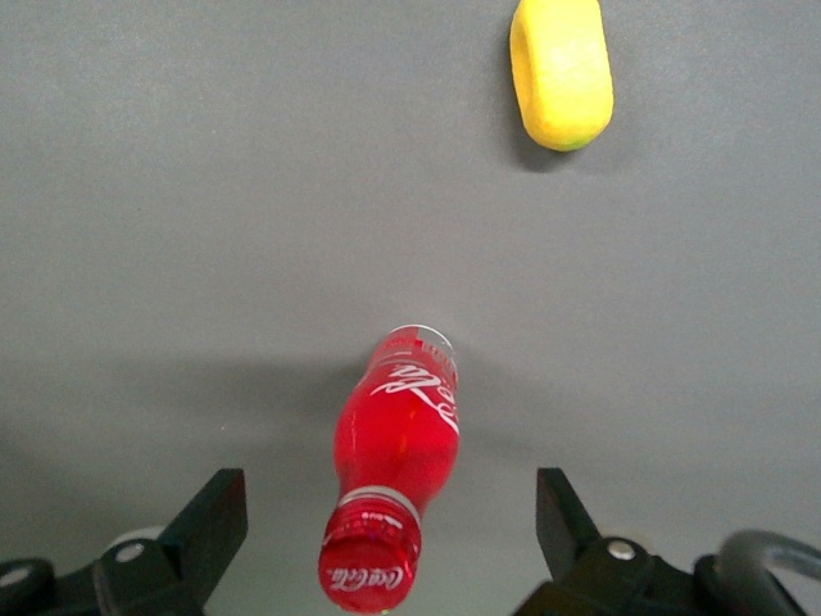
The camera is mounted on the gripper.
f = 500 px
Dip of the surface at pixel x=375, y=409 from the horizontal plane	75 deg
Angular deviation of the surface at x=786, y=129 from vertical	90 deg
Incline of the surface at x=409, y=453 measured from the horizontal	73 deg
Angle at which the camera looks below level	79 deg
